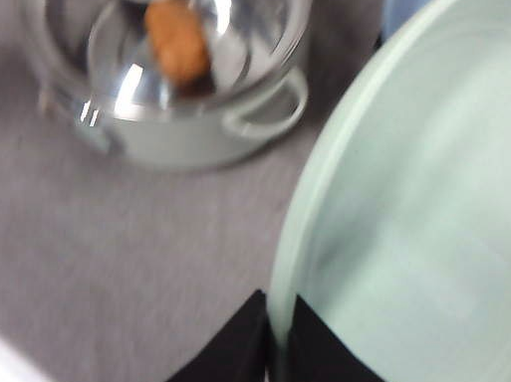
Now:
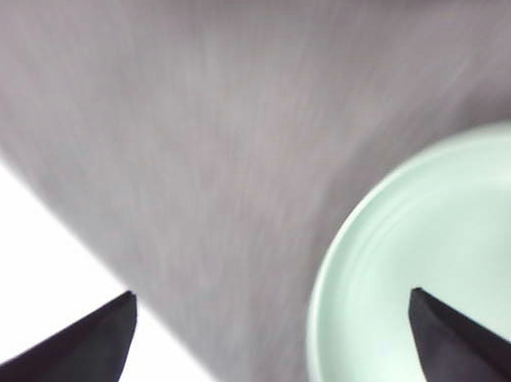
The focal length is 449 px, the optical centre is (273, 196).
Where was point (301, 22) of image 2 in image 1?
[130, 189]
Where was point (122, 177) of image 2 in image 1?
[14, 283]
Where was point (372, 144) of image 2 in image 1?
[169, 254]
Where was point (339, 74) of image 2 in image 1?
[151, 216]
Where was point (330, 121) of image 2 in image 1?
[146, 242]
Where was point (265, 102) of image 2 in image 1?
[109, 233]
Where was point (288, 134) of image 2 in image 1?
[122, 251]
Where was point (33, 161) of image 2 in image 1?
out of view
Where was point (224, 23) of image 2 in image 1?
[85, 190]
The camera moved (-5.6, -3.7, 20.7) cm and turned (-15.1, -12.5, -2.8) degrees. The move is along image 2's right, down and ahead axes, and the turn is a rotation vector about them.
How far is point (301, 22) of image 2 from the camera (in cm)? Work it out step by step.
Match in image 1: (130, 189)
Lens distortion: small
Corrected for the turn = (130, 189) rotated by (15.1, 12.5, 2.8) degrees = (233, 65)
Shift in x = 233 - 301 = -68 px
Pixels from centre = 233 - 273 = -40 px
Depth = (focal length × move right - pixels from centre × move ahead) / shift = (449 × (-5.6) - (-40) × 20.7) / (-68) = (-2514.4 - (-828)) / (-68) = -1686.4 / (-68) = 24.8 cm
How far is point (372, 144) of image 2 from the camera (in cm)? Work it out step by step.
Match in image 1: (169, 254)
Lens distortion: small
Corrected for the turn = (169, 254) rotated by (15.1, 12.5, 2.8) degrees = (269, 132)
Shift in x = 269 - 372 = -103 px
Pixels from centre = 269 - 273 = -4 px
Depth = (focal length × move right - pixels from centre × move ahead) / shift = (449 × (-5.6) - (-4) × 20.7) / (-103) = (-2514.4 - (-82.8)) / (-103) = -2431.6 / (-103) = 23.6 cm
